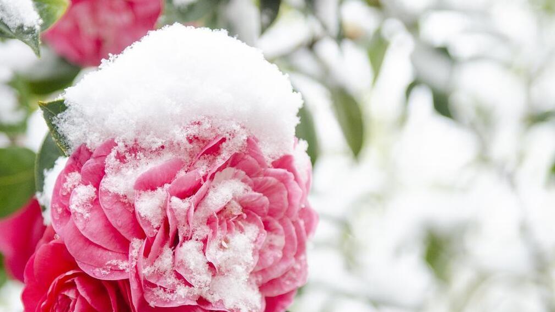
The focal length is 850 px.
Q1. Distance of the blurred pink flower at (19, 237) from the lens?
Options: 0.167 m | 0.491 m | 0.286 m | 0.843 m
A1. 0.286 m

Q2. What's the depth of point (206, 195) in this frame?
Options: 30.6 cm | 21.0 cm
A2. 21.0 cm

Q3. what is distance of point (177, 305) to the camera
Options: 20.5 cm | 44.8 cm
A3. 20.5 cm

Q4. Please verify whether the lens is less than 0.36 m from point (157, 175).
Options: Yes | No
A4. Yes

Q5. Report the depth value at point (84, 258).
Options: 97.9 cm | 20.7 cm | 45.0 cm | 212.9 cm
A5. 20.7 cm

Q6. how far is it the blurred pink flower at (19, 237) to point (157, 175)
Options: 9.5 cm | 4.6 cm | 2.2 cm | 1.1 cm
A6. 9.5 cm

